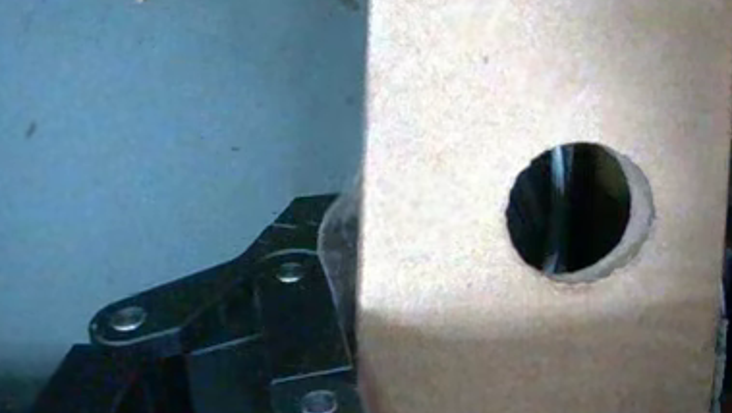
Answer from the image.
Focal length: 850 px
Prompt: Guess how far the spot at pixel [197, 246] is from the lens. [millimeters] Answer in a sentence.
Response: The camera is separated from the spot at pixel [197, 246] by 261 mm.

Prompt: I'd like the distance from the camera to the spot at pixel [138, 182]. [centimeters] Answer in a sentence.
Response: Seen from the camera, the spot at pixel [138, 182] lies at a depth of 25.5 cm.

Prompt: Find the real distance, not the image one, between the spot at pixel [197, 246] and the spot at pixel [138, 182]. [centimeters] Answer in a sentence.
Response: Between the spot at pixel [197, 246] and the spot at pixel [138, 182], the distance is 2.5 cm.

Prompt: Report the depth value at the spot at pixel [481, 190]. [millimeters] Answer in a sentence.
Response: The spot at pixel [481, 190] lies at roughly 114 mm from the camera.

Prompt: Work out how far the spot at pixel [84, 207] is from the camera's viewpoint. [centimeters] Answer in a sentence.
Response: The z-distance from the camera to the spot at pixel [84, 207] is 25.8 cm.

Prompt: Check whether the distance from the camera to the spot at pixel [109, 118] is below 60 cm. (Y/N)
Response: Y

